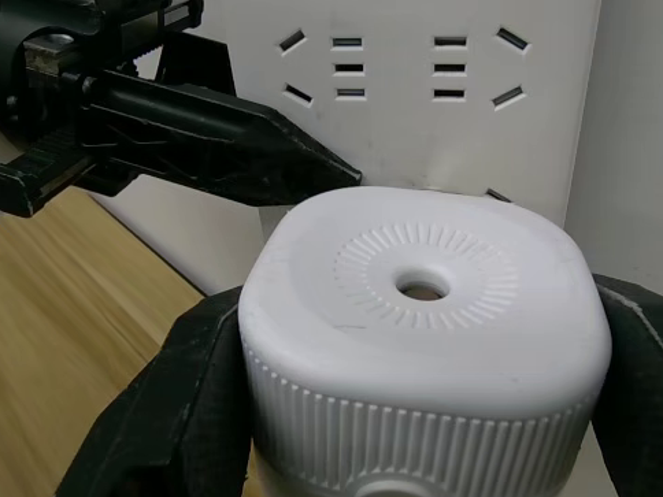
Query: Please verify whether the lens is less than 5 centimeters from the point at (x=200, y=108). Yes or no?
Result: No.
